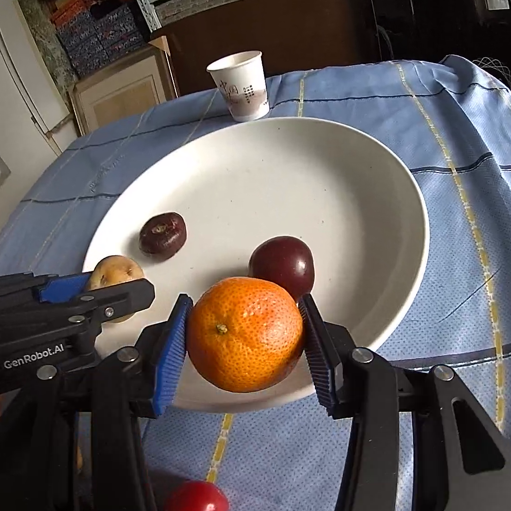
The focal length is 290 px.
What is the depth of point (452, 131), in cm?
23.5
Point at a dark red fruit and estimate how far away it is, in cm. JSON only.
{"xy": [164, 234], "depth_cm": 21.3}
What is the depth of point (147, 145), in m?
0.41
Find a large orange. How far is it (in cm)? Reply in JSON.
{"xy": [245, 328], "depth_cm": 9.1}
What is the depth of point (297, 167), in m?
0.25
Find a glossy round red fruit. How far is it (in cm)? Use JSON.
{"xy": [284, 261], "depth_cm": 14.9}
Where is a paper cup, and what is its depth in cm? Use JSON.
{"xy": [238, 74], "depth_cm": 30.9}
